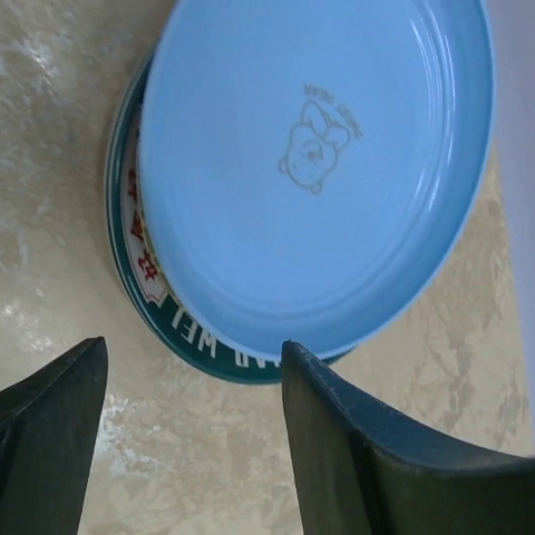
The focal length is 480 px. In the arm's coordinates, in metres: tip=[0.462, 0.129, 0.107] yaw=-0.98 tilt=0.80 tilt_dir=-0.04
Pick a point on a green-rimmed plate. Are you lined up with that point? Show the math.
Green-rimmed plate: pixel (184, 334)
Spot straight below the gripper: (98, 283)
Gap right in the picture ≈ 0.032 m
Gap up in the picture ≈ -0.023 m
Picture right, in the arm's axes = (cos(yaw), sin(yaw)) = (cos(-0.98), sin(-0.98)) = (0.557, -0.830)
Picture up, in the arm's axes = (-sin(yaw), cos(yaw)) = (0.830, 0.557)
Move = gap right * picture right + gap up * picture up = 0.032 * (0.557, -0.830) + (-0.023) * (0.830, 0.557) = (-0.001, -0.039) m
Goal = tip + move = (0.462, 0.129) + (-0.001, -0.039) = (0.461, 0.090) m
Length of the move = sqrt((-0.001)^2 + (-0.039)^2) = 0.039 m
Lined up (within 0.02 m)? 0.039 >= 0.02, so no
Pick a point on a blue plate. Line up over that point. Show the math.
Blue plate: pixel (312, 167)
Spot straight below the gripper: (98, 283)
Gap right in the picture ≈ 0.096 m
Gap up in the picture ≈ 0.054 m
Picture right, in the arm's axes = (cos(yaw), sin(yaw)) = (cos(-0.98), sin(-0.98)) = (0.557, -0.830)
Picture up, in the arm's axes = (-sin(yaw), cos(yaw)) = (0.830, 0.557)
Move = gap right * picture right + gap up * picture up = 0.096 * (0.557, -0.830) + 0.054 * (0.830, 0.557) = (0.098, -0.050) m
Goal = tip + move = (0.462, 0.129) + (0.098, -0.050) = (0.560, 0.079) m
Length of the move = sqrt(0.098^2 + (-0.050)^2) = 0.110 m
Already lined up (within 0.02 m)? 0.110 >= 0.02, so no
